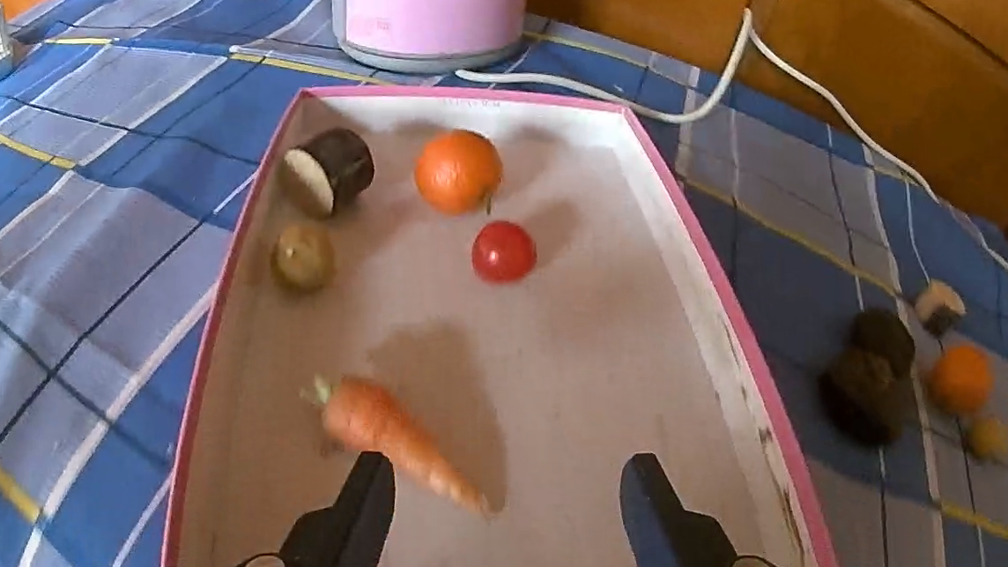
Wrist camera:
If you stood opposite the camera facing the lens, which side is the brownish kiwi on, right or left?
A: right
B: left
A
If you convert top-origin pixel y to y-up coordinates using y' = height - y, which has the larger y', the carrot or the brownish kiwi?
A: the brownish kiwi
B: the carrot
A
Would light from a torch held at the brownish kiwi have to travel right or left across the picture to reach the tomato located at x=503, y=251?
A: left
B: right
B
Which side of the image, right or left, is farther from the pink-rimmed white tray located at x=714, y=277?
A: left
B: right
A
